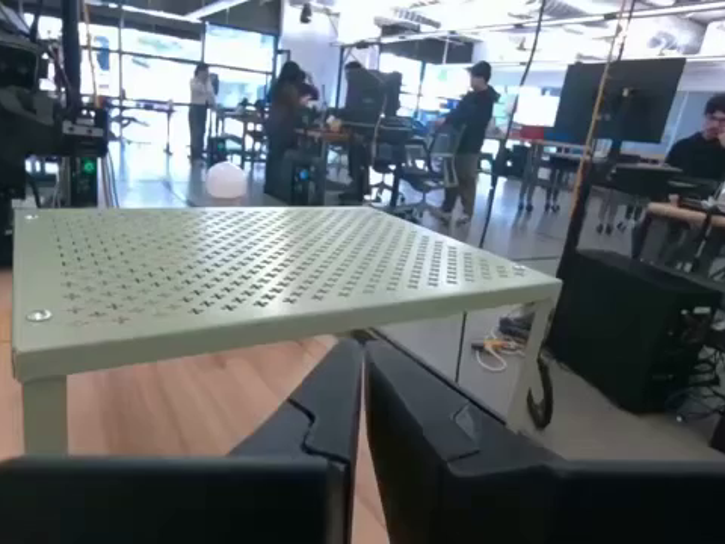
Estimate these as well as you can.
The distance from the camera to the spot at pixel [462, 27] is 4.55 m.
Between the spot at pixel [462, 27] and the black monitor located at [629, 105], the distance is 2.39 m.
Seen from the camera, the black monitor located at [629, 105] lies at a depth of 2.65 m.
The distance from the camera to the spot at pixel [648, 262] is 2.48 m.
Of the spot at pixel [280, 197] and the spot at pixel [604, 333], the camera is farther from the spot at pixel [280, 197].
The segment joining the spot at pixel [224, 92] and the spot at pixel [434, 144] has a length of 2.08 m.
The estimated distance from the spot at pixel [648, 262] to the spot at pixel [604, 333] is 0.50 m.
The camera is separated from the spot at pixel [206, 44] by 4.52 m.
